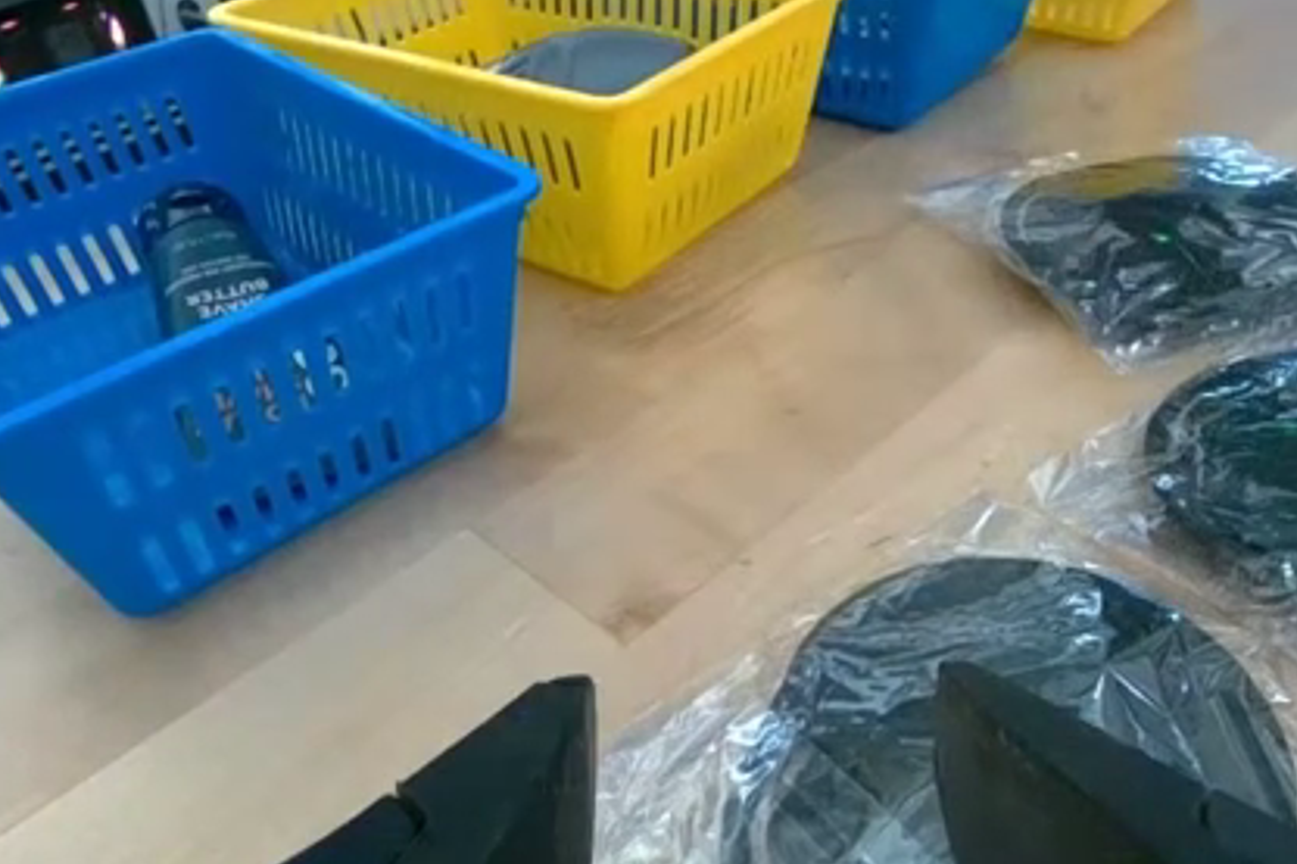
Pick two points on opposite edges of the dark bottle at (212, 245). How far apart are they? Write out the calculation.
Actual size ≈ 2.8 cm
Edge pixels: (148, 273), (251, 229)
Size in pixels = sqrt((251 - 148)^2 + (273 - 229)^2) = 112 px
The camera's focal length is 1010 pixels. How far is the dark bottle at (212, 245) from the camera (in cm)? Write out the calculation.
Depth = focal length * actual size / size in pixels = 1010 * 2.8 / 112 = 25.2 cm
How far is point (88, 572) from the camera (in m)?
0.18
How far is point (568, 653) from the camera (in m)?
0.18
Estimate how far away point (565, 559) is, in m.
0.20
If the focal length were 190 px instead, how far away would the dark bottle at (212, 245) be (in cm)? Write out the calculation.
Depth = focal length * actual size / size in pixels = 190 * 2.8 / 112 = 4.8 cm
